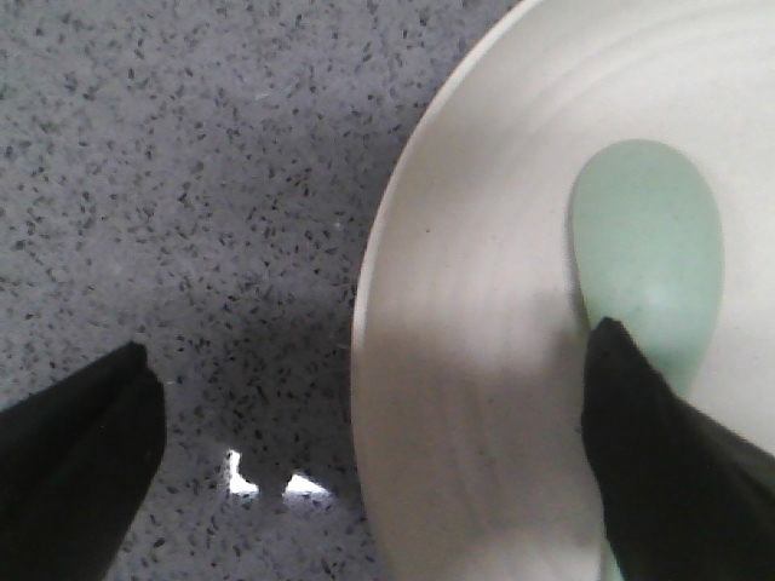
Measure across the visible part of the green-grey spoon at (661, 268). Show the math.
Real span: about 3.7 cm
Opposite edges: (575, 268), (723, 268)
Span in the image = 723 - 575 = 148 px
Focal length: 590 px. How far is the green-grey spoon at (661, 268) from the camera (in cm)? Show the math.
Distance from the camera = focal length * real span / span in the image = 590 * 3.7 / 148 = 14.8 cm
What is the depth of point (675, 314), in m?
0.144
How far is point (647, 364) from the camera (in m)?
0.094
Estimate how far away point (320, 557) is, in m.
0.156
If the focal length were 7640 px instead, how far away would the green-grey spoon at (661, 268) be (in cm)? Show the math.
Distance from the camera = focal length * real span / span in the image = 7640 * 3.7 / 148 = 191.0 cm
